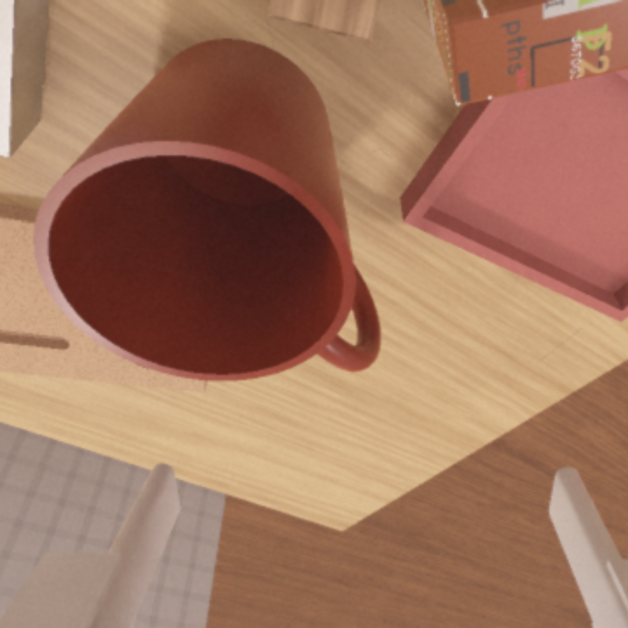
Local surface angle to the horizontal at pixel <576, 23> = 0°
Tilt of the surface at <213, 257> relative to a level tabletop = 84°
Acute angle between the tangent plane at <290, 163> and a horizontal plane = 85°
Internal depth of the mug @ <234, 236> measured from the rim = 8.6 centimeters
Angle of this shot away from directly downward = 45°
